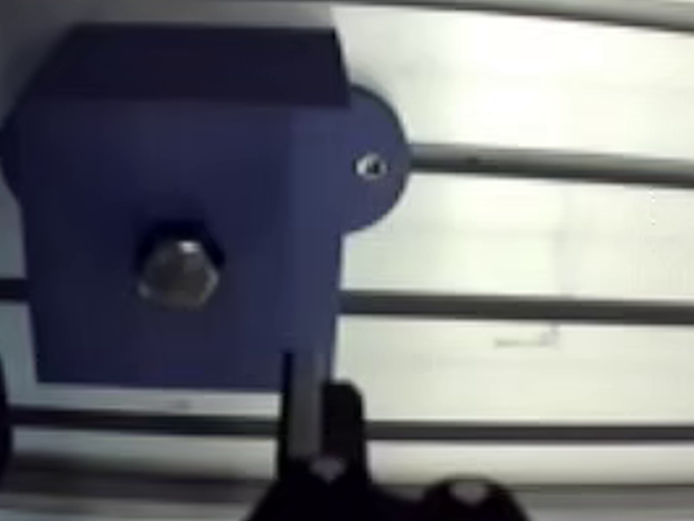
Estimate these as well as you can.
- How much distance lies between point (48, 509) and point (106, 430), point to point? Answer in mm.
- ~37 millimetres
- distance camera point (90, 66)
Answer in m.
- ~0.234 metres
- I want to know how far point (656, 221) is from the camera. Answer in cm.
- ~30.8 centimetres
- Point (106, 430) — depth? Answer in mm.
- ~338 millimetres
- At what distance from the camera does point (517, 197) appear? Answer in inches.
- ~11.9 inches
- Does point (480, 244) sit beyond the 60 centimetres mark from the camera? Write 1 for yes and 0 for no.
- 0
